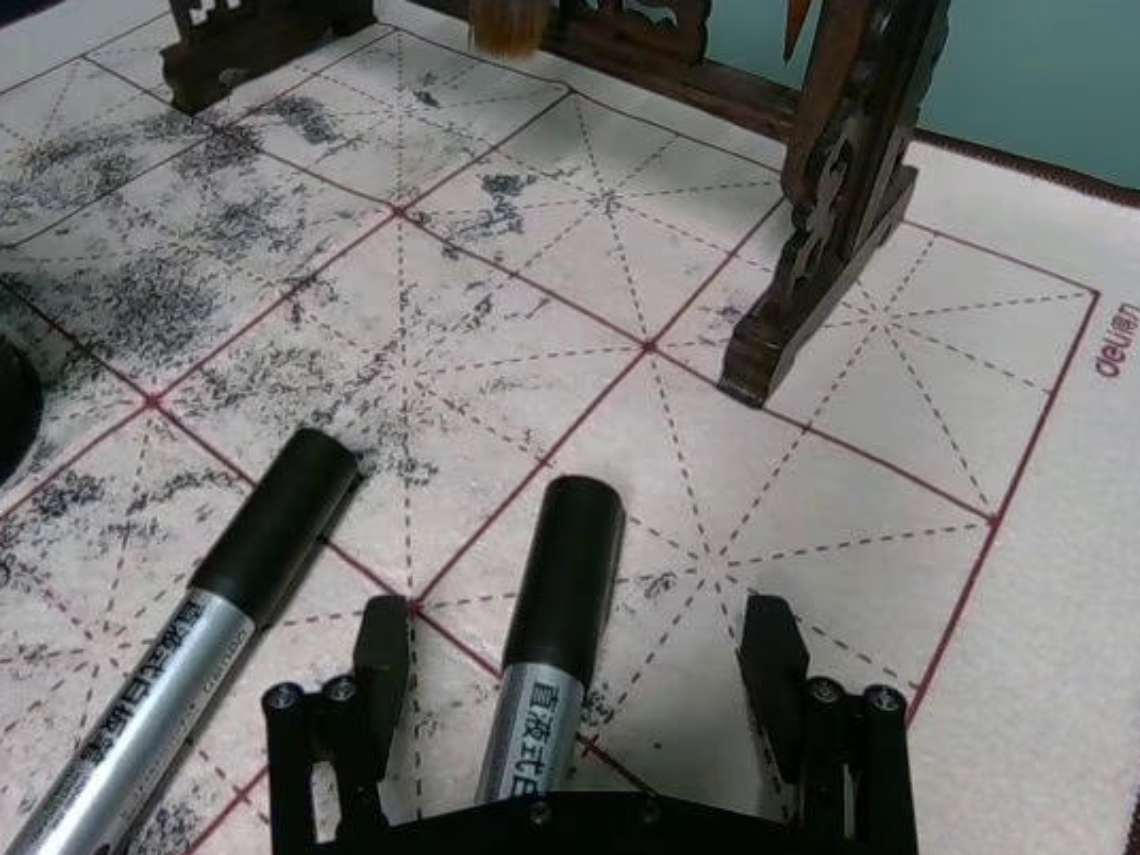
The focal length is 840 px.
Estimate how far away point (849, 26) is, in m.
0.192
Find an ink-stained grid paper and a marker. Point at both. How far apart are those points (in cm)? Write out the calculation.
Ink-stained grid paper: pixel (441, 256), depth: about 27.5 cm
Marker: pixel (241, 581), depth: about 18.3 cm
Offset in the image plane: about 8.9 cm
Depth offset = 27.5 - 18.3 = 9.2 cm
Distance = sqrt(offset in the image plane^2 + depth offset^2) = sqrt(8.9^2 + 9.2^2) = 12.8 cm
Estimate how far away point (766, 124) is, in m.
0.228
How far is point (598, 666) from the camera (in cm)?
18.4
